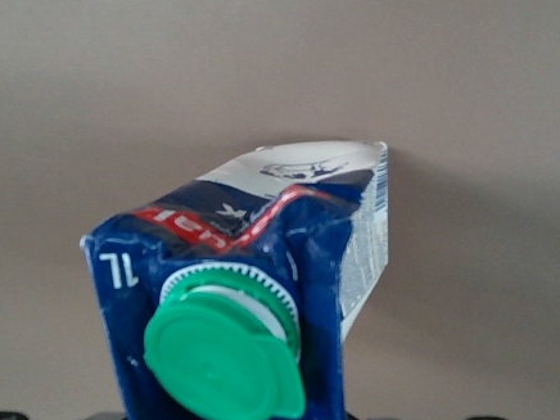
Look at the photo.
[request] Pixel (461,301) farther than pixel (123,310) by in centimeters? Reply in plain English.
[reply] Just about 20.5 centimeters.
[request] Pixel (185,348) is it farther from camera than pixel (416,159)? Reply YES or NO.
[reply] NO
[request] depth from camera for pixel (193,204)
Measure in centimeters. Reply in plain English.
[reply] It's 14.3 centimeters away.
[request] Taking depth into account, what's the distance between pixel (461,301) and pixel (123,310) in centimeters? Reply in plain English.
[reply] Estimated: 25.6 centimeters.
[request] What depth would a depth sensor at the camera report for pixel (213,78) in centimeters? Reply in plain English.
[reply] That's 30.4 centimeters.
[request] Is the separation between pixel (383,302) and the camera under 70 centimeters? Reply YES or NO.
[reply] YES
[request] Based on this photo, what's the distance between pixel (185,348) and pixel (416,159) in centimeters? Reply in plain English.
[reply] Looks like 22.8 centimeters.
